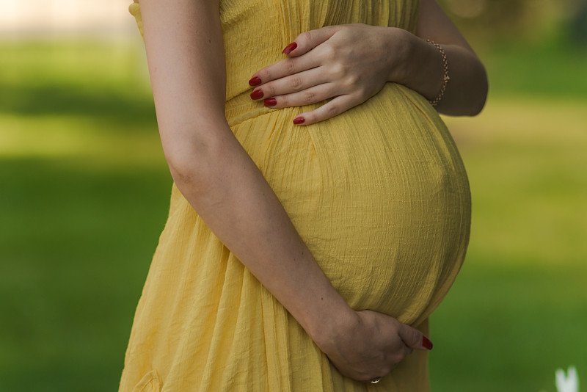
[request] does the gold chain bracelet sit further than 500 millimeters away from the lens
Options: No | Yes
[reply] Yes
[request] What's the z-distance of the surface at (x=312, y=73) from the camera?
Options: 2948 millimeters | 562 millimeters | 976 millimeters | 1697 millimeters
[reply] 976 millimeters
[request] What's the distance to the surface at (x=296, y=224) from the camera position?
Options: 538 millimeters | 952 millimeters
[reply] 952 millimeters
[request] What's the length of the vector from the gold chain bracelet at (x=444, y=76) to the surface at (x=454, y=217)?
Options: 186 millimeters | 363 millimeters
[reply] 186 millimeters
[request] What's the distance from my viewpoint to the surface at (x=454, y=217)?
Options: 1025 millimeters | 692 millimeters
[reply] 1025 millimeters
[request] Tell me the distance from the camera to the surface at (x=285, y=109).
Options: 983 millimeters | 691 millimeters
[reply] 983 millimeters
